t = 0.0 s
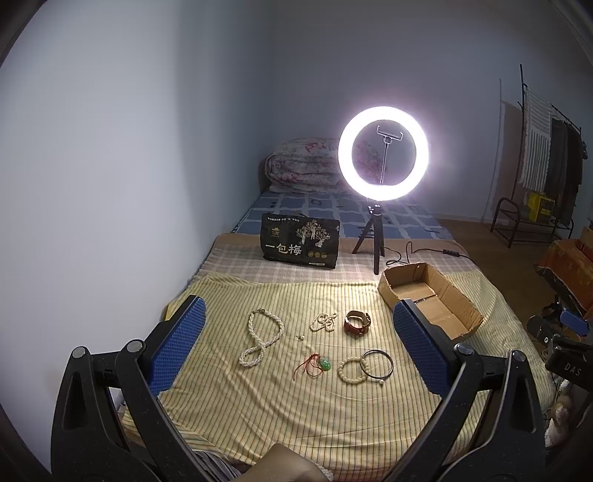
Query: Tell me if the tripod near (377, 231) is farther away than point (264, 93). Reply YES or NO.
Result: NO
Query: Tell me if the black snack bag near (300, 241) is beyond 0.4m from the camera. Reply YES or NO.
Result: YES
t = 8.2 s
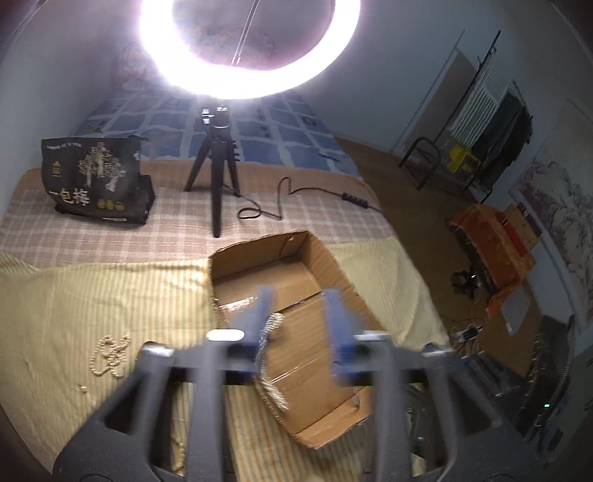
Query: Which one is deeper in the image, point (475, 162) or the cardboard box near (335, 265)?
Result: point (475, 162)
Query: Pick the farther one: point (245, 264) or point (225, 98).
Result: point (245, 264)
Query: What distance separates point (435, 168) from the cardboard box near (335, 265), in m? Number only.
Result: 1.686
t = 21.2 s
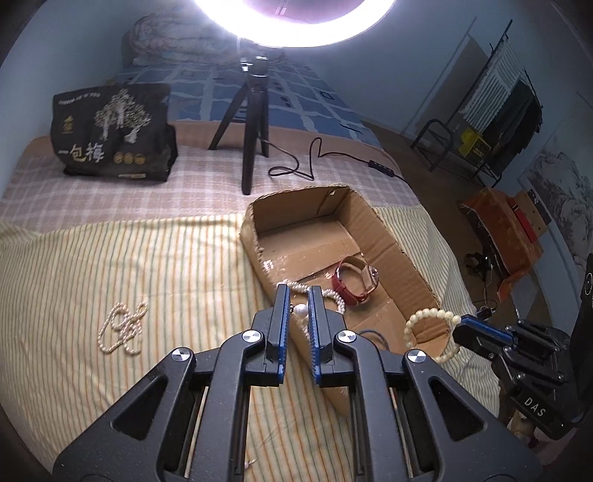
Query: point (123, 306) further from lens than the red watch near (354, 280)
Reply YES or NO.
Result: NO
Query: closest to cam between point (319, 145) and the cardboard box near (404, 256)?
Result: cardboard box near (404, 256)
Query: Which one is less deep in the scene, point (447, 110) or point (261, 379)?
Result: point (261, 379)
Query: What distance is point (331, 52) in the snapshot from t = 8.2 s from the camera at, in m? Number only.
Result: 0.220
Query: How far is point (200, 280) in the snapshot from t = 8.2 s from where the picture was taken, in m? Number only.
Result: 0.298
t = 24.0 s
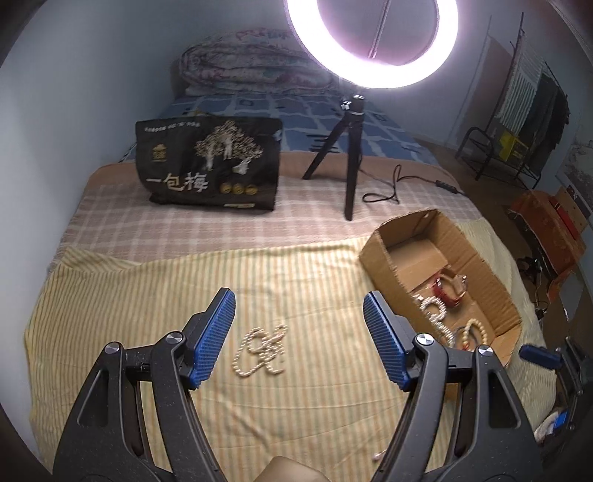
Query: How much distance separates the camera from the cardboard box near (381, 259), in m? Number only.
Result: 0.261
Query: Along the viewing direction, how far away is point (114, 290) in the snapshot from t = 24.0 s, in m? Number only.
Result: 0.224
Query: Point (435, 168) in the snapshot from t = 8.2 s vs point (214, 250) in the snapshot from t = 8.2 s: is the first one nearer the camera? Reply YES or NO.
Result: NO
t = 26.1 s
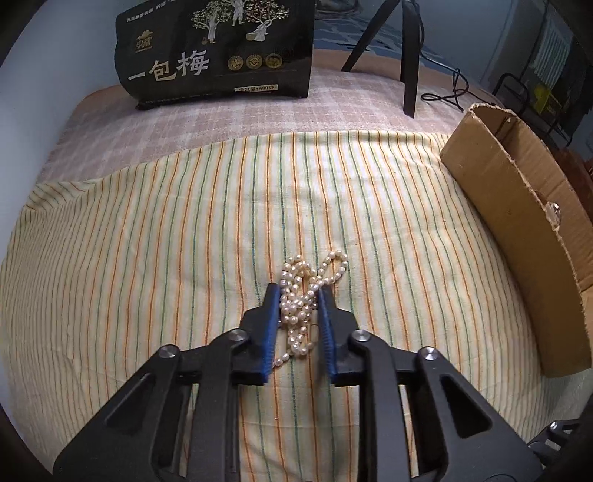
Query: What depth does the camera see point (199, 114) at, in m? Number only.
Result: 0.195
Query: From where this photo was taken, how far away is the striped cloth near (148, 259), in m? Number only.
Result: 0.123
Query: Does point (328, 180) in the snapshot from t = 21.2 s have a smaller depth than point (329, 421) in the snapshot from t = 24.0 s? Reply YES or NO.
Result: NO
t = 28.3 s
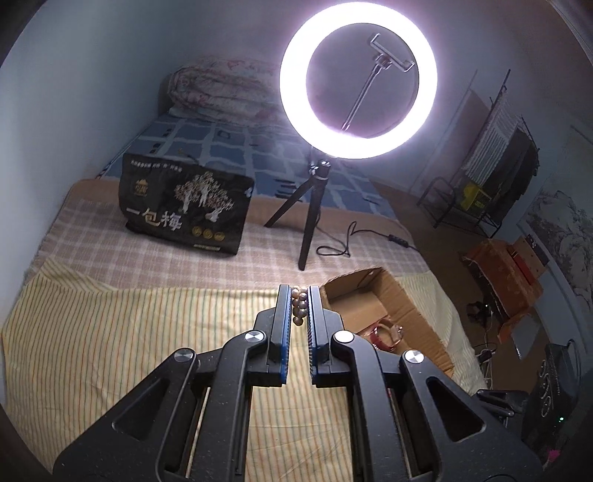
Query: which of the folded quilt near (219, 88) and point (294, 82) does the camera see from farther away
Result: folded quilt near (219, 88)
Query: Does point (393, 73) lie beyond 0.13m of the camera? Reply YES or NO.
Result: YES
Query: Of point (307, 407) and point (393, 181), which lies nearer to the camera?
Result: point (307, 407)
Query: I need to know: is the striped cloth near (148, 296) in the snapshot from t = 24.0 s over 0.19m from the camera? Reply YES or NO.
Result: YES
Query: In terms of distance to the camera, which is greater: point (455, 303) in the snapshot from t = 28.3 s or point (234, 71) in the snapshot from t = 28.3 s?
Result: point (455, 303) in the snapshot from t = 28.3 s
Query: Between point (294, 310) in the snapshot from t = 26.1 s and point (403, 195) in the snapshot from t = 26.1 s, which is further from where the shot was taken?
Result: point (403, 195) in the snapshot from t = 26.1 s
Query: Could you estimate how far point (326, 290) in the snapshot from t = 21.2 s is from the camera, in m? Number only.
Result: 0.267
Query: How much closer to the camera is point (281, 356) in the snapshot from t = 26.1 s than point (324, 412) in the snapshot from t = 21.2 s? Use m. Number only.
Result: 0.083
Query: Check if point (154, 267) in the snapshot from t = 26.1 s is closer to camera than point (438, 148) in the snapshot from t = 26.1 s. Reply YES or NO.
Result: YES
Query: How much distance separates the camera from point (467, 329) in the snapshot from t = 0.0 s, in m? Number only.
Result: 0.406
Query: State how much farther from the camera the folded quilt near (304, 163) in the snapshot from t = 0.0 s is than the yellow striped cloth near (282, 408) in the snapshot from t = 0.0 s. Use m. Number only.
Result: 1.011
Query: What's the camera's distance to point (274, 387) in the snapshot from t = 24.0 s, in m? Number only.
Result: 0.198
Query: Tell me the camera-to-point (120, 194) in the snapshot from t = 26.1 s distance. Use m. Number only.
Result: 0.143
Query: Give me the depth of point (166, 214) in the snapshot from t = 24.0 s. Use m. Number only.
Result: 0.326
